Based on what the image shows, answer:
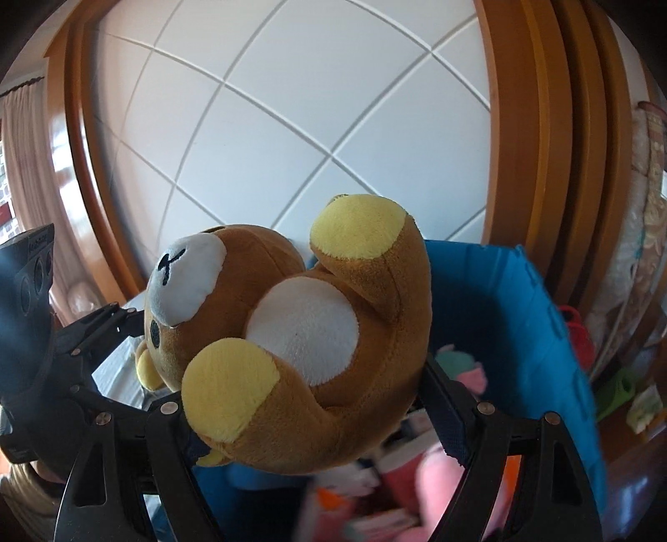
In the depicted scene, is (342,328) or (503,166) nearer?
(342,328)

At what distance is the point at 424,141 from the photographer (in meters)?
0.561

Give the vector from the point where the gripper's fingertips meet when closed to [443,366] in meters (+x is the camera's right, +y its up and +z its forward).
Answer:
(0.188, -0.099, 0.250)

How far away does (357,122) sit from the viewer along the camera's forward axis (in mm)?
573

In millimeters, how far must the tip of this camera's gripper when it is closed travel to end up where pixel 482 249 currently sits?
436

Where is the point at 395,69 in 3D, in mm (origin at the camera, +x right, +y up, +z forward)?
(168, 540, 462)

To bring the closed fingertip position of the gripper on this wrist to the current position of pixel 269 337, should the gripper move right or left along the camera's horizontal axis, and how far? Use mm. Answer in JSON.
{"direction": "left", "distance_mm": 22}

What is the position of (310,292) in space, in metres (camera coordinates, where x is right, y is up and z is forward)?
(-0.006, -0.003, 0.092)

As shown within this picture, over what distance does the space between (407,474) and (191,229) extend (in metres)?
1.008

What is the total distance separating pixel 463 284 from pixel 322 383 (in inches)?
19.12

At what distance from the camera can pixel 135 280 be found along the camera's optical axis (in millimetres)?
1015

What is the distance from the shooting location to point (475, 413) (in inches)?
2.80

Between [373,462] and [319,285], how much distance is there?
0.917ft

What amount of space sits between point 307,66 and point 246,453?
0.764 metres

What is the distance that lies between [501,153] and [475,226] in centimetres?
26.0

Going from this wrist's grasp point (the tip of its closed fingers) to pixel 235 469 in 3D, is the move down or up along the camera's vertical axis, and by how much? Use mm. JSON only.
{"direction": "down", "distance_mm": 144}

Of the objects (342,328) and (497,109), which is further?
(497,109)

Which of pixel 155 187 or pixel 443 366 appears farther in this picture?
pixel 155 187

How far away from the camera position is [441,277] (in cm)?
48.6

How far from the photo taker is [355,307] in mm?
88

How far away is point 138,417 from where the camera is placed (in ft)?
0.244

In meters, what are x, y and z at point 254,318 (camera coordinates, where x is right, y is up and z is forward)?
(-0.029, -0.013, 0.096)

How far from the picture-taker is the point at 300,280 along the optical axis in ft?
0.318

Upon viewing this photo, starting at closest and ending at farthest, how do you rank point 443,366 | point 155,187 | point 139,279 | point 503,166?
1. point 443,366
2. point 503,166
3. point 155,187
4. point 139,279

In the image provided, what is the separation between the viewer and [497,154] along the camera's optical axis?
17.29 inches

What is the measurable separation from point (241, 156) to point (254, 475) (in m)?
0.787

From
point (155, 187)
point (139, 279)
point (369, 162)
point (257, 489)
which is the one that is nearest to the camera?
point (257, 489)
